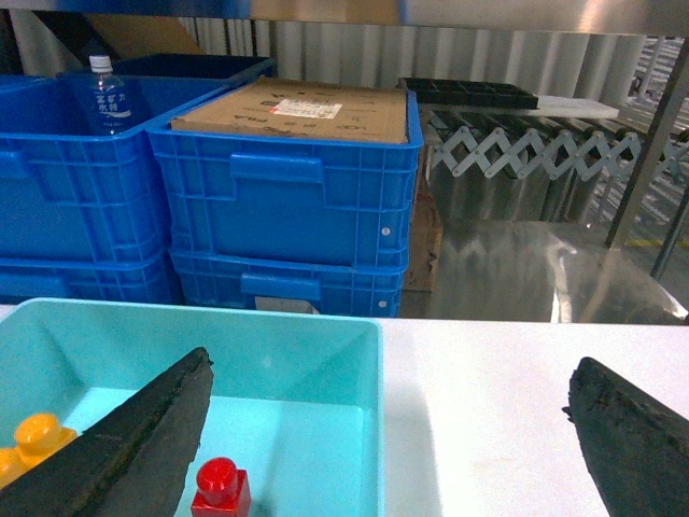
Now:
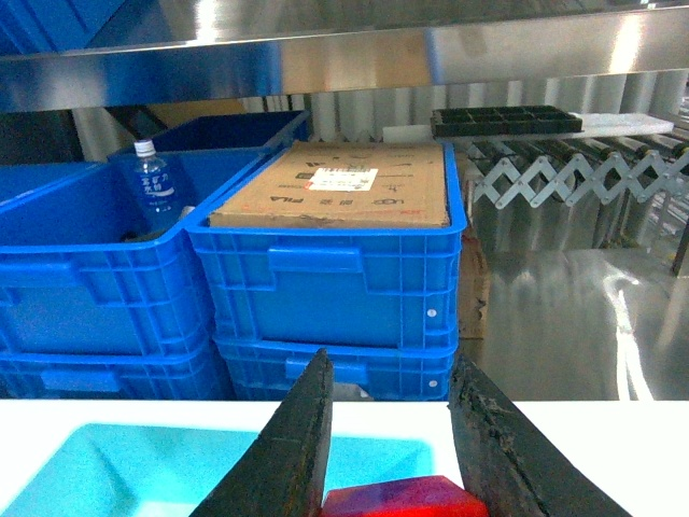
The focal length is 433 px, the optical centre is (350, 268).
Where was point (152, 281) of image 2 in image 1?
[108, 180]
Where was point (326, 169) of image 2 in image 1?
[291, 100]
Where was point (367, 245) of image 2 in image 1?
[328, 156]
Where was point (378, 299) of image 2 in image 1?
[336, 215]
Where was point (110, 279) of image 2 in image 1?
[62, 174]
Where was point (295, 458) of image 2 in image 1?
on the gripper
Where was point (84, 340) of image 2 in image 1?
[30, 242]
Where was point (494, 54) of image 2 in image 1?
[463, 1]
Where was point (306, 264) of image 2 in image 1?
[267, 171]
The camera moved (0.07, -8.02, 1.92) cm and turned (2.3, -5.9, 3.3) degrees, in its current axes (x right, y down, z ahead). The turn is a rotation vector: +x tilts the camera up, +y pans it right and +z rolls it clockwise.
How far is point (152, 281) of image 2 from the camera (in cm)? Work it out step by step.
In image 1: (108, 180)
Lens distortion: small
Corrected for the turn = (108, 180) rotated by (-2.3, 5.9, -3.3) degrees = (161, 214)
Disparity in y = 214 − 281 = -67 px
Pixels from centre = 214 − 268 = -54 px
Depth = (focal length × move down − pixels from centre × move ahead) / disparity = (433 × (-8.02) − (-54) × 1.92) / (-67) = (-3472.66 − (-103.68)) / (-67) = -3368.98 / (-67) = 50.3 cm
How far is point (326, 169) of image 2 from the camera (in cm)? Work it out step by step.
In image 1: (291, 100)
Lens distortion: small
Corrected for the turn = (291, 100) rotated by (-2.3, 5.9, -3.3) degrees = (328, 124)
Disparity in y = 124 − 169 = -45 px
Pixels from centre = 124 − 268 = -144 px
Depth = (focal length × move down − pixels from centre × move ahead) / disparity = (433 × (-8.02) − (-144) × 1.92) / (-45) = (-3472.66 − (-276.48)) / (-45) = -3196.18 / (-45) = 71.0 cm
